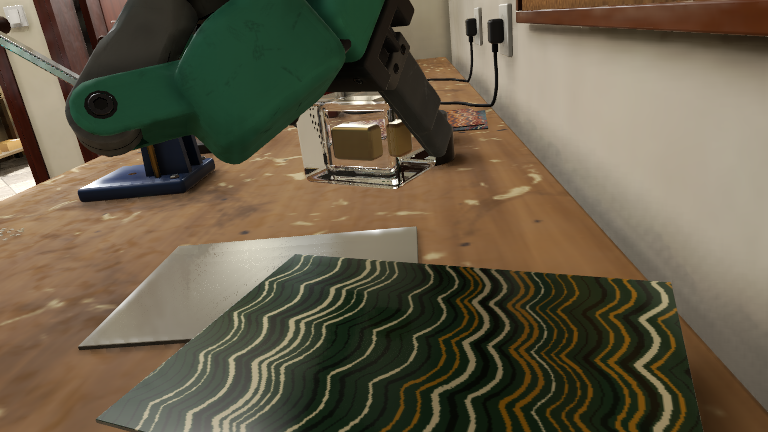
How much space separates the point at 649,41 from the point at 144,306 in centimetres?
39.7

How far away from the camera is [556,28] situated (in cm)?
59.7

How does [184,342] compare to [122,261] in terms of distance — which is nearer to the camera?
[184,342]

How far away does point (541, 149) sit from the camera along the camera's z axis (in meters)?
0.722

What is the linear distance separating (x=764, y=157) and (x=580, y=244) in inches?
5.61

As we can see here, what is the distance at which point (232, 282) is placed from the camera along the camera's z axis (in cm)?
37.8

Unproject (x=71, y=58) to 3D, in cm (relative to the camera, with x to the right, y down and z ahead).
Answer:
(-139.1, -70.1, 231.7)

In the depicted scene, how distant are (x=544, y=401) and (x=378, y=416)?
0.059 m

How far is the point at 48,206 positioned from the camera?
639 mm

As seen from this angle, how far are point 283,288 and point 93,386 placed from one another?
0.116 m

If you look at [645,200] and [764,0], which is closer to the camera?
[764,0]

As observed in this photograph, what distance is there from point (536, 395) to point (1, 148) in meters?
6.306

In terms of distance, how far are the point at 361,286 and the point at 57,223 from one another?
1.483ft

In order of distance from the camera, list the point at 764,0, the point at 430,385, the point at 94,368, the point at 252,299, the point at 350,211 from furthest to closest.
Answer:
the point at 350,211 > the point at 94,368 > the point at 252,299 > the point at 764,0 > the point at 430,385

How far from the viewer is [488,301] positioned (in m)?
0.250

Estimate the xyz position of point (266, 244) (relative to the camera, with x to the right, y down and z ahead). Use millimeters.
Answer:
(-99, 24, 439)

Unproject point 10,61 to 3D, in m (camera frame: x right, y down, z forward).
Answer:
(-1.664, -0.688, 2.320)

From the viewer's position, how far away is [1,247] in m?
0.515

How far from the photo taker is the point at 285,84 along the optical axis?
0.182m

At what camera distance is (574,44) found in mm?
536

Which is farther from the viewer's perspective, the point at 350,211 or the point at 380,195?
the point at 380,195

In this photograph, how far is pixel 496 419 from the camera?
7.02 inches

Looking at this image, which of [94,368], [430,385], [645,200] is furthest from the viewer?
[645,200]
